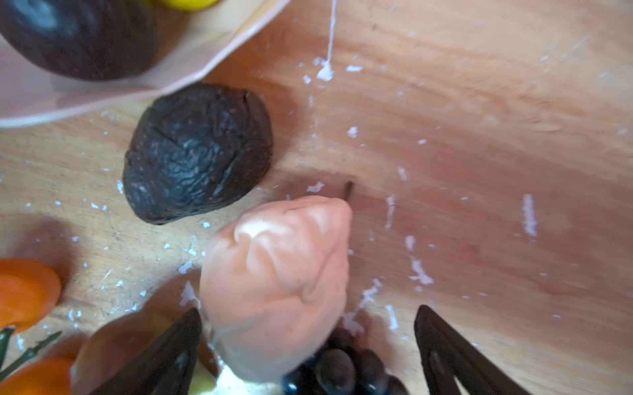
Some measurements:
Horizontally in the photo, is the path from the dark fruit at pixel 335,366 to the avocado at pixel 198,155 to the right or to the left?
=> left
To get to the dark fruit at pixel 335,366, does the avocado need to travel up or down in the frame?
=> down
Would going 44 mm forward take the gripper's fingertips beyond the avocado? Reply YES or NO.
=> YES.
